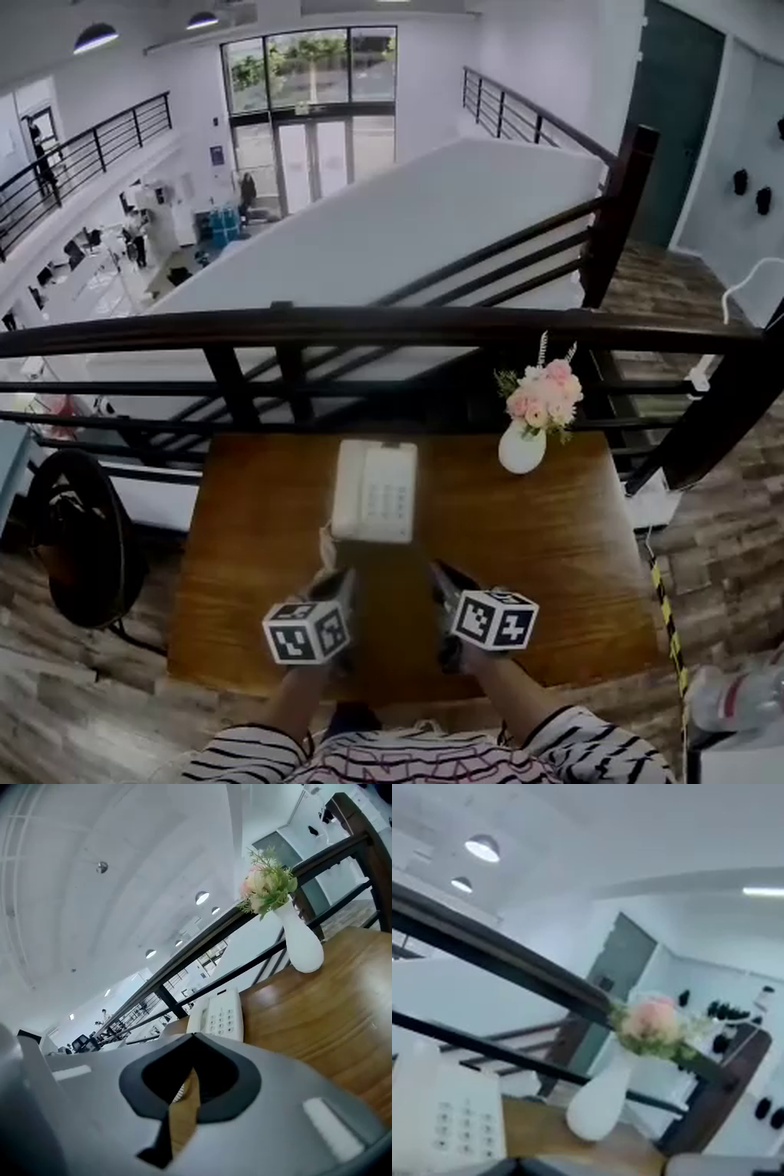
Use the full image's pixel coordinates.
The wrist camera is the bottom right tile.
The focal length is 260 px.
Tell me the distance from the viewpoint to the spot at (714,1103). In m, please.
Along the camera's viewing axis, the spot at (714,1103) is 1.41 m out.
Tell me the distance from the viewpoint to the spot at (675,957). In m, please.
Along the camera's viewing axis, the spot at (675,957) is 5.43 m out.
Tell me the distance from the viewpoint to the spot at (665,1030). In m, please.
Along the camera's viewing axis, the spot at (665,1030) is 0.55 m out.
